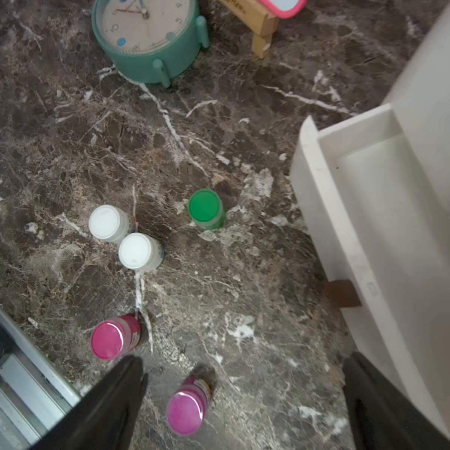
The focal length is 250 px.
Is the pink can on the gripper's right or left side?
Options: right | left
left
Tell me how much farther the gripper must advance to line up with the pink can.
Options: 3.3 cm | 1.7 cm | 6.5 cm
6.5 cm
